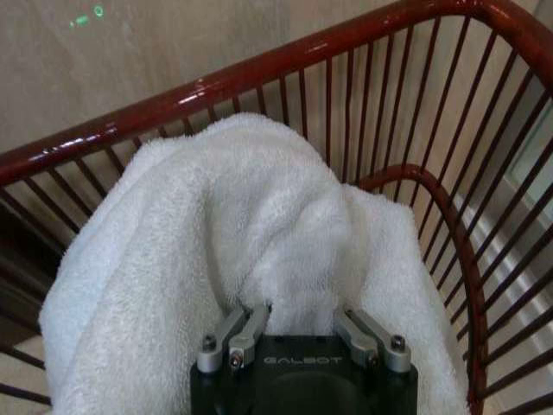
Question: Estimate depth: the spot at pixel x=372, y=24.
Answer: Close to 207 millimeters.

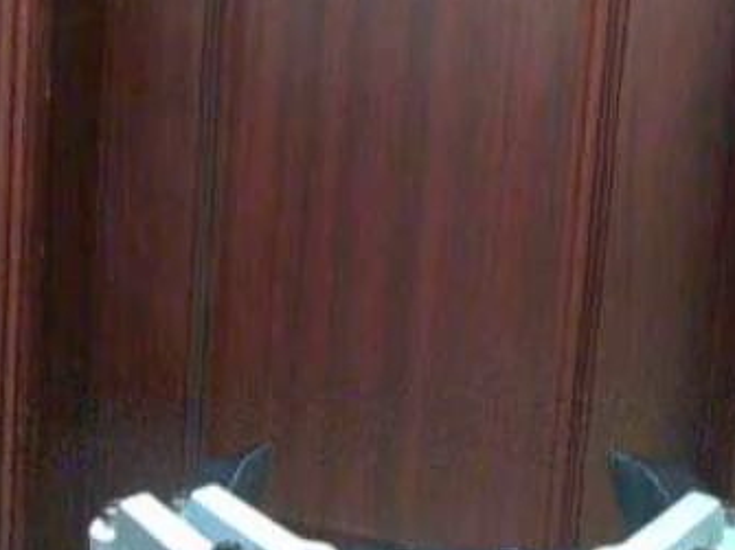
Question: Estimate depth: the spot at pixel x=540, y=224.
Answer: Close to 725 millimeters.

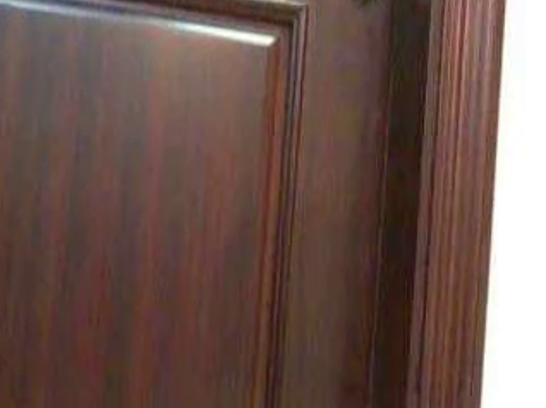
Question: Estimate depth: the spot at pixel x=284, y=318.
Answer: Close to 709 millimeters.

